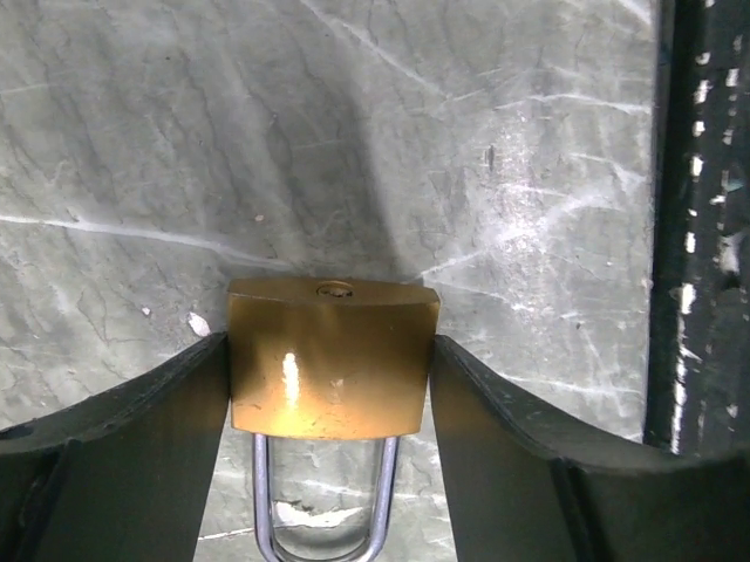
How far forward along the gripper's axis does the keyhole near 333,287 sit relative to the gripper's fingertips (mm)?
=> 7 millimeters.
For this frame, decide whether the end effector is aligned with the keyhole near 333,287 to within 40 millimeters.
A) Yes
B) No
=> A
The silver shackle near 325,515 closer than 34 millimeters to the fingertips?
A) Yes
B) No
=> B
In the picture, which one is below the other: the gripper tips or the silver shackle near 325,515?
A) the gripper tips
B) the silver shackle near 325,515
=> B
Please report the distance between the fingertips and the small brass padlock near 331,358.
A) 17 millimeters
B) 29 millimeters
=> A
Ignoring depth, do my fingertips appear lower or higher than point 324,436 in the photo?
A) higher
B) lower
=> A
